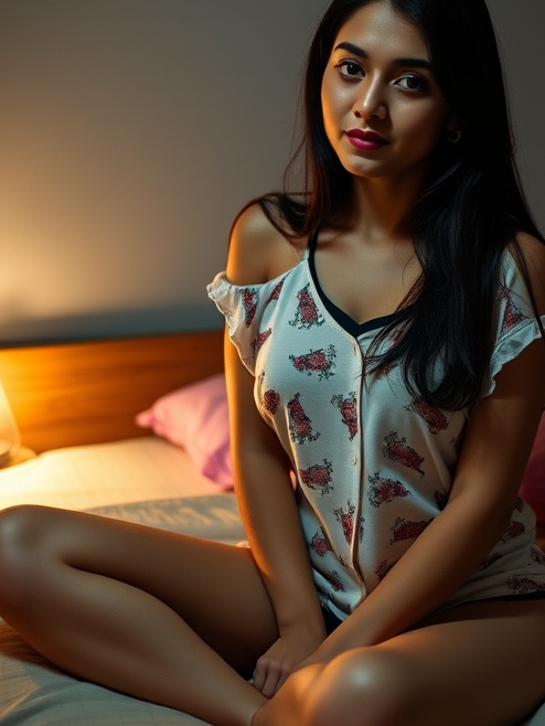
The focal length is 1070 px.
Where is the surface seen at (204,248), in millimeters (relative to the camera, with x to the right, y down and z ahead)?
(-149, -252, 2354)

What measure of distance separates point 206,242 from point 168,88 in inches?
13.4

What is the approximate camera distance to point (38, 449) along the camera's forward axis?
2289 millimetres

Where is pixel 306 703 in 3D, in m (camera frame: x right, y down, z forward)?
(0.04, 0.36, 1.15)

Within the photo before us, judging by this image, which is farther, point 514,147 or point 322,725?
point 514,147

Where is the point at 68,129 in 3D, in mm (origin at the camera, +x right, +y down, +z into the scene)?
(-421, -483, 2208)

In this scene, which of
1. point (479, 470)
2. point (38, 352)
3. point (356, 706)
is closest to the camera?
point (356, 706)

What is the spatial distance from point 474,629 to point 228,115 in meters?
1.39

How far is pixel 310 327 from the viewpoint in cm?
139

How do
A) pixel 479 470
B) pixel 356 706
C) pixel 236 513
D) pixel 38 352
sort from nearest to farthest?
pixel 356 706 < pixel 479 470 < pixel 236 513 < pixel 38 352

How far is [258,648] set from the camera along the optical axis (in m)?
1.43

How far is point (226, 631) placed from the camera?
141 centimetres

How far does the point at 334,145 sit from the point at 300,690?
0.67 metres

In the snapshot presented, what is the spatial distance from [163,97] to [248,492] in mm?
1090

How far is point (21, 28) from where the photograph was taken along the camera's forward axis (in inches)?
84.0

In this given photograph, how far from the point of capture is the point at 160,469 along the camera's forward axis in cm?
212

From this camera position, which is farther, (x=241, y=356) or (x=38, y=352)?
(x=38, y=352)

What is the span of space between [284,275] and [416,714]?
0.61 metres

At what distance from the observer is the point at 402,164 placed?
1.35m

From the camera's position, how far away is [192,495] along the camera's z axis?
1961mm

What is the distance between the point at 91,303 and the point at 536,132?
1162 millimetres

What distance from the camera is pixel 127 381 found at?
2296mm

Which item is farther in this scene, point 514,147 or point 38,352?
point 38,352
